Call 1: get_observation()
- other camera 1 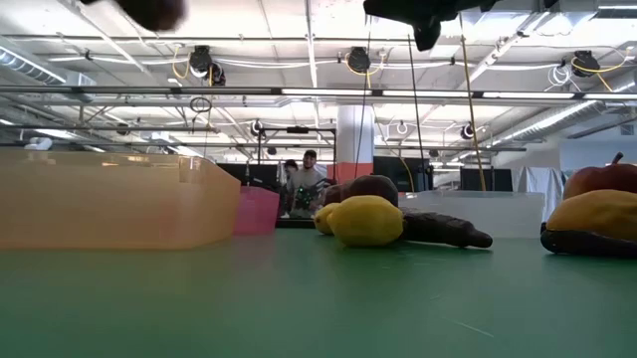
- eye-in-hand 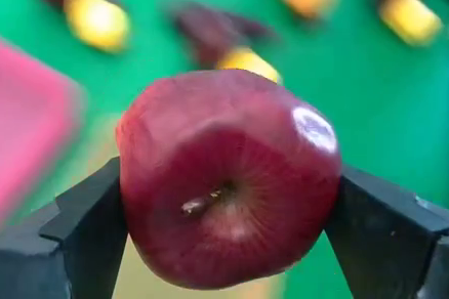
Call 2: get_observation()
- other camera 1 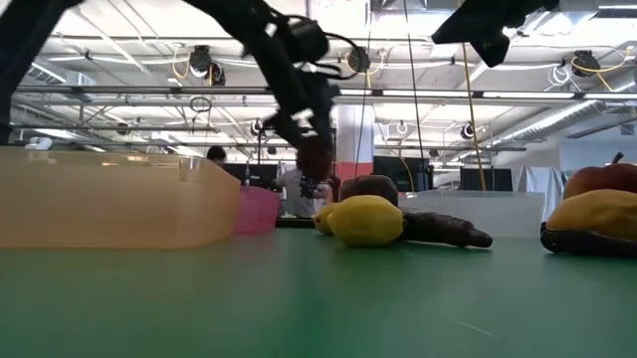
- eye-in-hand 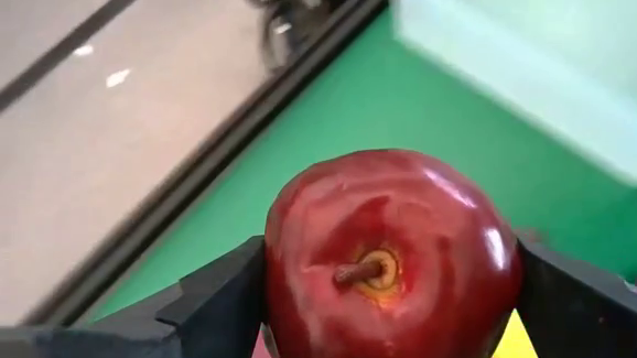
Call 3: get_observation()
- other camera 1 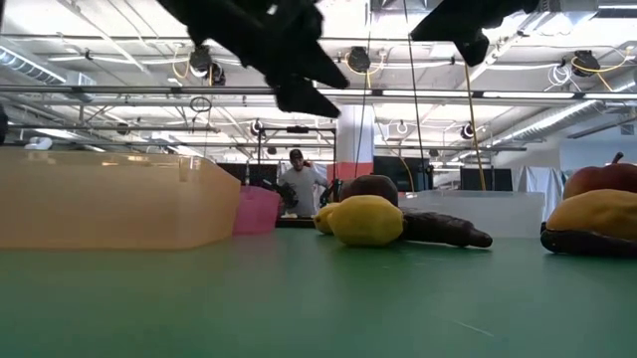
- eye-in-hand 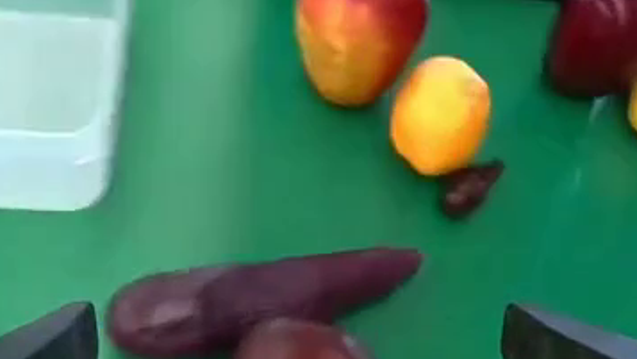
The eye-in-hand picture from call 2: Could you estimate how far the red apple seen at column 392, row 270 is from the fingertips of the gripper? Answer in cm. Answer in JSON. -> {"answer_cm": 2.9}
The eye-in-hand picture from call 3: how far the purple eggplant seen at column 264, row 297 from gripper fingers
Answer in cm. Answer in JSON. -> {"answer_cm": 15.0}
